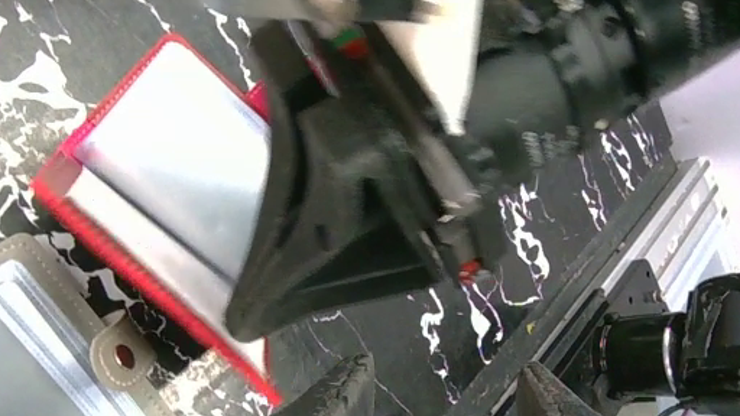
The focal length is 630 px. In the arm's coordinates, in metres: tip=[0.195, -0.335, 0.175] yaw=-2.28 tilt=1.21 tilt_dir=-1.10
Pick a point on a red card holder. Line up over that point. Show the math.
Red card holder: pixel (151, 179)
Going straight down, the gripper lands at: (174, 385)
Gap right in the image ≈ -0.024 m
Gap up in the image ≈ 0.078 m
Image right, in the arm's axes = (cos(yaw), sin(yaw)) = (cos(-2.28), sin(-2.28)) = (-0.651, -0.759)
Image up, in the arm's axes = (-sin(yaw), cos(yaw)) = (0.759, -0.651)
Move = gap right × image right + gap up × image up = -0.024 × (-0.651, -0.759) + 0.078 × (0.759, -0.651) = (0.075, -0.033) m
Target = tip + move = (0.195, -0.335) + (0.075, -0.033) = (0.270, -0.368) m
Length of the move = √(0.075² + (-0.033)²) = 0.082 m
Lined up already (within 0.02 m)? 0.082 ≥ 0.02, so no
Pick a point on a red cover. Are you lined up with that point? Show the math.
Red cover: pixel (57, 175)
Going straight down, the gripper lands at: (174, 385)
Gap right in the image ≈ -0.055 m
Gap up in the image ≈ 0.074 m
Image right, in the arm's axes = (cos(yaw), sin(yaw)) = (cos(-2.28), sin(-2.28)) = (-0.651, -0.759)
Image up, in the arm's axes = (-sin(yaw), cos(yaw)) = (0.759, -0.651)
Move = gap right × image right + gap up × image up = -0.055 × (-0.651, -0.759) + 0.074 × (0.759, -0.651) = (0.092, -0.006) m
Target = tip + move = (0.195, -0.335) + (0.092, -0.006) = (0.287, -0.341) m
Length of the move = √(0.092² + (-0.006)²) = 0.092 m
Lined up (within 0.02 m)? 0.092 ≥ 0.02, so no
